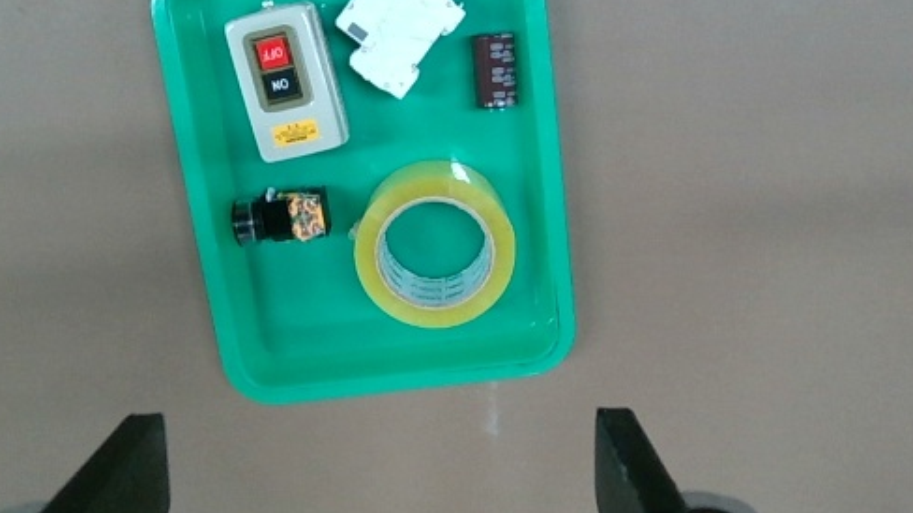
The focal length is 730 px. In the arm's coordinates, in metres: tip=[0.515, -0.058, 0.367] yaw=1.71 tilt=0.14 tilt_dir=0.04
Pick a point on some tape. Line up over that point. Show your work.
Tape: pixel (434, 302)
Spot straight below the gripper: (422, 118)
Error right in the image ~ 0.007 m
Error up in the image ~ -0.123 m
Image right, in the arm's axes = (cos(yaw), sin(yaw)) = (cos(1.71), sin(1.71)) = (-0.139, 0.990)
Image up, in the arm's axes = (-sin(yaw), cos(yaw)) = (-0.990, -0.139)
Move = error right * image right + error up * image up = 0.007 * (-0.139, 0.990) + (-0.123) * (-0.990, -0.139) = (0.121, 0.024) m
Target = tip + move = (0.515, -0.058) + (0.121, 0.024) = (0.636, -0.034) m
Distance to move = sqrt(0.121**2 + 0.024**2) = 0.123 m
Lined up to begin with (within 0.02 m)? 0.123 >= 0.02, so no
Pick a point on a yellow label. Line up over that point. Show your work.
Yellow label: pixel (302, 131)
Spot straight below the gripper: (422, 118)
Error right in the image ~ -0.078 m
Error up in the image ~ 0.003 m
Image right, in the arm's axes = (cos(yaw), sin(yaw)) = (cos(1.71), sin(1.71)) = (-0.139, 0.990)
Image up, in the arm's axes = (-sin(yaw), cos(yaw)) = (-0.990, -0.139)
Move = error right * image right + error up * image up = -0.078 * (-0.139, 0.990) + 0.003 * (-0.990, -0.139) = (0.008, -0.078) m
Target = tip + move = (0.515, -0.058) + (0.008, -0.078) = (0.523, -0.136) m
Distance to move = sqrt(0.008**2 + (-0.078)**2) = 0.078 m
Lined up to begin with (within 0.02 m)? 0.078 >= 0.02, so no
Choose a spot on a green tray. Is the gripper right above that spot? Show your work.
Green tray: pixel (302, 334)
Spot straight below the gripper: (422, 118)
Error right in the image ~ -0.098 m
Error up in the image ~ -0.168 m
Image right, in the arm's axes = (cos(yaw), sin(yaw)) = (cos(1.71), sin(1.71)) = (-0.139, 0.990)
Image up, in the arm's axes = (-sin(yaw), cos(yaw)) = (-0.990, -0.139)
Move = error right * image right + error up * image up = -0.098 * (-0.139, 0.990) + (-0.168) * (-0.990, -0.139) = (0.180, -0.074) m
Target = tip + move = (0.515, -0.058) + (0.180, -0.074) = (0.695, -0.132) m
Distance to move = sqrt(0.180**2 + (-0.074)**2) = 0.195 m
Lined up (within 0.02 m)? 0.195 >= 0.02, so no
